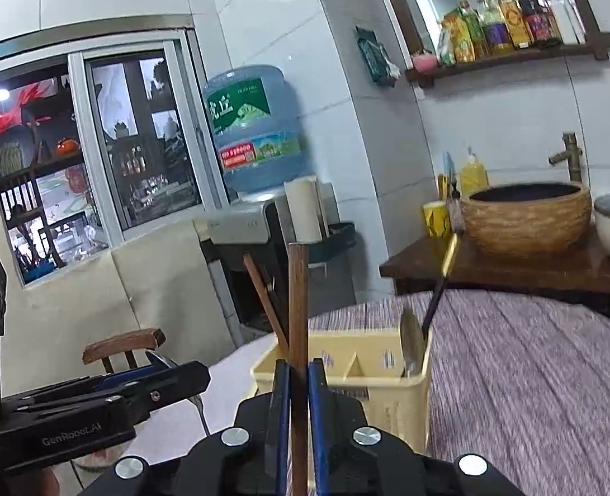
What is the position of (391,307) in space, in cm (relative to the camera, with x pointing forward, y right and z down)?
(66.1, 17.2, 11.6)

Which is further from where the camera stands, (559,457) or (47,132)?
(47,132)

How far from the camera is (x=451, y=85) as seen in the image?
3.423 feet

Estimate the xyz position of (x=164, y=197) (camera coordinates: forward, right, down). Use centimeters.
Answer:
(111.4, -48.2, -18.3)

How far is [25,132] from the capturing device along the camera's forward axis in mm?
829

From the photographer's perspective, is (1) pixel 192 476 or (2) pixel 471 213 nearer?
(1) pixel 192 476

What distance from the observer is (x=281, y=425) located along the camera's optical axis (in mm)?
80

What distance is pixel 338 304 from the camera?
109.3cm

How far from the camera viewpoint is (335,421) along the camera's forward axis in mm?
82

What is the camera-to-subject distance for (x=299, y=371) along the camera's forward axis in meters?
0.117

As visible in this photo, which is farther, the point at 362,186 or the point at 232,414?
the point at 362,186

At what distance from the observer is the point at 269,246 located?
0.922 metres

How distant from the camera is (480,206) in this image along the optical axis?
2.437 ft

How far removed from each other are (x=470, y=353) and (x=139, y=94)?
1.248 metres

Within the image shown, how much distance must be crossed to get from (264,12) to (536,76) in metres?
0.924

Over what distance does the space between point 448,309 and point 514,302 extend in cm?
13.0

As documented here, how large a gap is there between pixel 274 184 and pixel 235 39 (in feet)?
2.159
